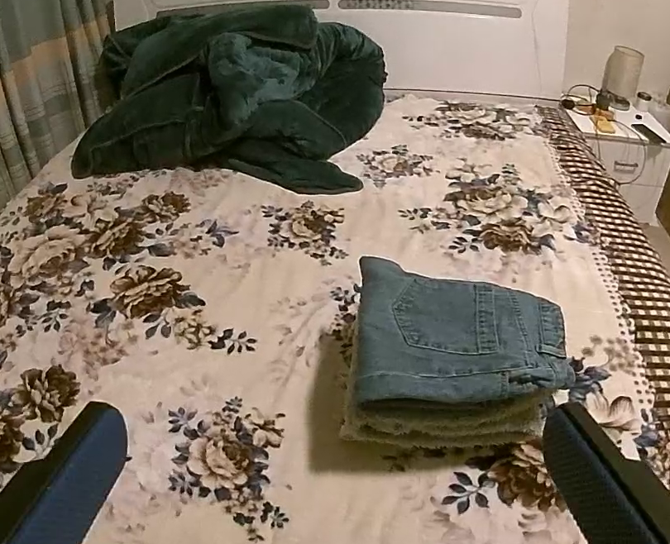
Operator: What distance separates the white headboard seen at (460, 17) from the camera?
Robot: It's about 7.1 ft away.
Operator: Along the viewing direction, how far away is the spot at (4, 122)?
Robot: Maybe 5.6 ft.
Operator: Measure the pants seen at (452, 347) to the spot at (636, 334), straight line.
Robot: About 2.0 ft.
